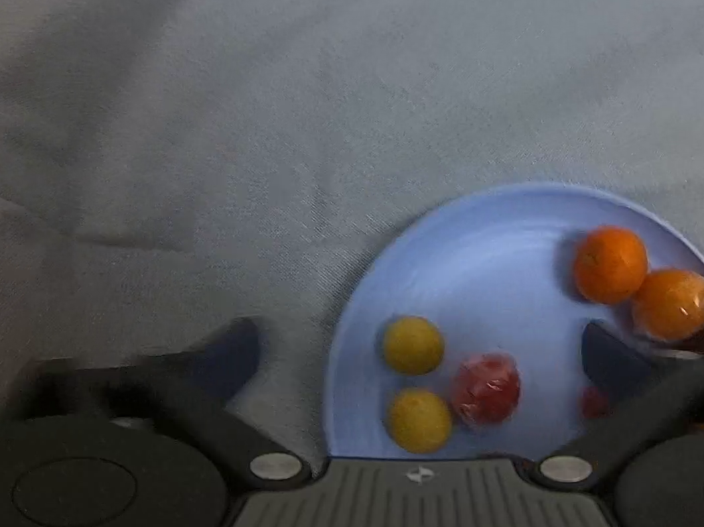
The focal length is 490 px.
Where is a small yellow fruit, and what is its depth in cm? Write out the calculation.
Pixel: (414, 348)
Opposite edges: (383, 346), (444, 346)
Size in the image = 444 - 383 = 61 px
Actual size ~ 2.6 cm
Distance from the camera = focal length * actual size / size in the image = 490 * 2.6 / 61 = 20.9 cm
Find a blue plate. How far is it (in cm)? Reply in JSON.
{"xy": [484, 264], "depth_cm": 23.1}
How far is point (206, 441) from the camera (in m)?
0.064
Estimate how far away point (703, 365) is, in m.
0.086
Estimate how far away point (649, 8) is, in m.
0.330
